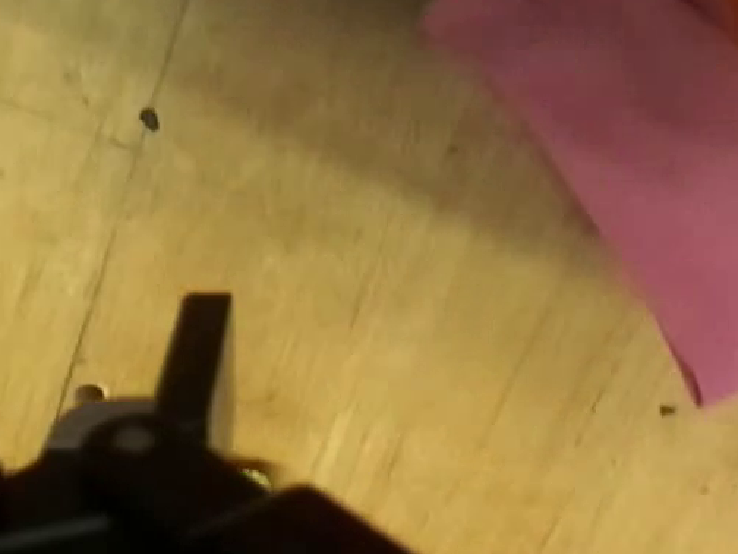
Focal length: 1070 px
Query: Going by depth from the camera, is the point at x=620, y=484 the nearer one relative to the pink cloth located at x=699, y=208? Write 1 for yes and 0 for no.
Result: 0
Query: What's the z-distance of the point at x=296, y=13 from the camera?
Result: 27.1 centimetres
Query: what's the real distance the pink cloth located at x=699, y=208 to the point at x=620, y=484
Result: 9.8 centimetres
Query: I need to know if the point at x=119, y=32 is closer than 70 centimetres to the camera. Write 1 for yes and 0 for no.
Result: 1
